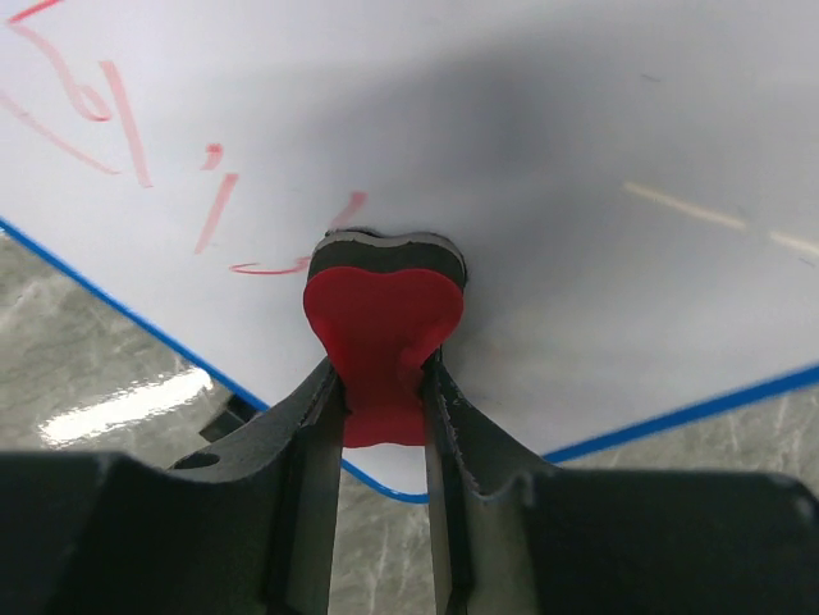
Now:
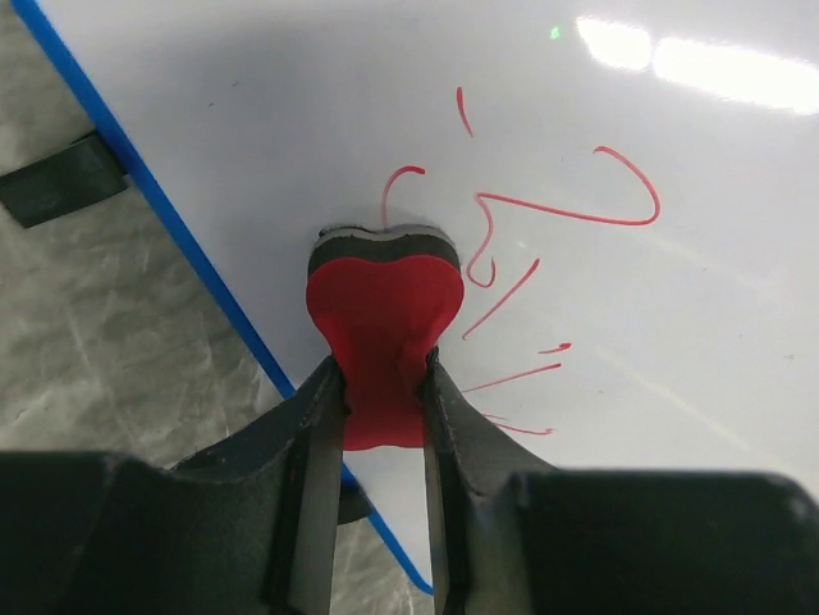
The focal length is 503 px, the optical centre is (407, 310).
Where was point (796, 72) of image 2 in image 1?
out of view
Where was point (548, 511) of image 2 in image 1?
on the gripper
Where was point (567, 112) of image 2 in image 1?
out of view
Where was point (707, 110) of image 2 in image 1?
out of view
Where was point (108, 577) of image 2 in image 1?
on the gripper
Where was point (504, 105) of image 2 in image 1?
out of view
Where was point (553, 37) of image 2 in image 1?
out of view
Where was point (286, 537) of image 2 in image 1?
on the gripper
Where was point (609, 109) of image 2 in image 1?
out of view
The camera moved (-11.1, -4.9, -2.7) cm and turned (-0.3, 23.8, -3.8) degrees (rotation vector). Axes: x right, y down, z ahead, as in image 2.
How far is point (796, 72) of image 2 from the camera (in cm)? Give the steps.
Match in image 1: out of view, so can't triangulate
Estimated depth ≈ 11.2 cm
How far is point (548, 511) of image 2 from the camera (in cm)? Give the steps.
Match in image 1: it moves with the camera, so can't triangulate
Estimated depth ≈ 3.4 cm
